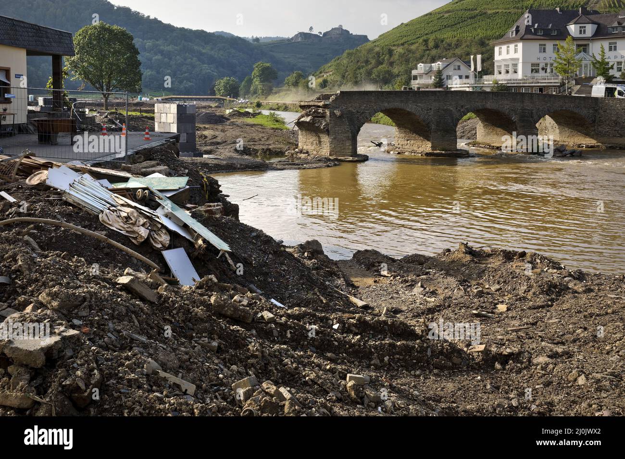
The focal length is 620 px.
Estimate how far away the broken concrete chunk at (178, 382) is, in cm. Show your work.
Opposite edges: (157, 374), (195, 391)
True size ≈ 31.8 cm
Size in the image = sqrt((195 - 157)^2 + (391 - 374)^2) = 42 px
Distance = focal length * true size / size in the image = 620 * 31.8 / 42 = 469.4 cm
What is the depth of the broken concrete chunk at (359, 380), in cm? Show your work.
Opposite edges: (346, 378), (369, 381)
True size ≈ 21.7 cm
Size in the image = sqrt((369 - 346)^2 + (381 - 378)^2) = 23 px
Distance = focal length * true size / size in the image = 620 * 21.7 / 23 = 585.0 cm
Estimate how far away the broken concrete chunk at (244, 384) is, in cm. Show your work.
Opposite edges: (231, 388), (257, 379)
True size ≈ 21.5 cm
Size in the image = sqrt((257 - 231)^2 + (388 - 379)^2) = 28 px
Distance = focal length * true size / size in the image = 620 * 21.5 / 28 = 476.1 cm
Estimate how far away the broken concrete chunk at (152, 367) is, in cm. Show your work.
Opposite edges: (144, 368), (161, 368)
True size ≈ 13.4 cm
Size in the image = 161 - 144 = 17 px
Distance = focal length * true size / size in the image = 620 * 13.4 / 17 = 488.7 cm
